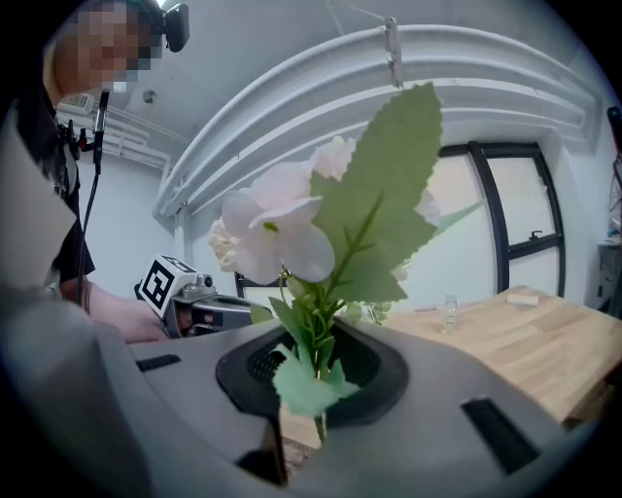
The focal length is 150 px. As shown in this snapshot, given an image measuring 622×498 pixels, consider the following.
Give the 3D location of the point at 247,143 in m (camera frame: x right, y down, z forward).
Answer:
(-0.498, -0.775, 0.921)

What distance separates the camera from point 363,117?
2.639ft

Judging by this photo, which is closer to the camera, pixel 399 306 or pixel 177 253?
pixel 399 306

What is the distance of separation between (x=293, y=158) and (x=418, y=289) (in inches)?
54.80

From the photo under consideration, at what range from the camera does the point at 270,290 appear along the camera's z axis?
5.079 ft

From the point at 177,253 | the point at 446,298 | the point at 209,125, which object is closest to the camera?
the point at 209,125

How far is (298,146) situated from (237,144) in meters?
0.48

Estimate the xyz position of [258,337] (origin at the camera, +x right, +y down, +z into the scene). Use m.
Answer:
(-0.031, 0.051, 0.073)

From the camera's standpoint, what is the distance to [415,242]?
7.3 centimetres

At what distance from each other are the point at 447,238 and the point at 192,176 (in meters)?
2.31

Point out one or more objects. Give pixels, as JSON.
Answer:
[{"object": "stems", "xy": [315, 374]}]

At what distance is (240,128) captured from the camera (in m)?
0.83

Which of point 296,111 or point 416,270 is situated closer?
point 296,111

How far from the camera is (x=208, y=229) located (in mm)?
1600

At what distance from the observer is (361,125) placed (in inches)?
32.32

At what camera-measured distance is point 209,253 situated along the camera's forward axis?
1584 mm

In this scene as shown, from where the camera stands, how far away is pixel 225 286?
5.113ft

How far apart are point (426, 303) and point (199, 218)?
2.71 meters
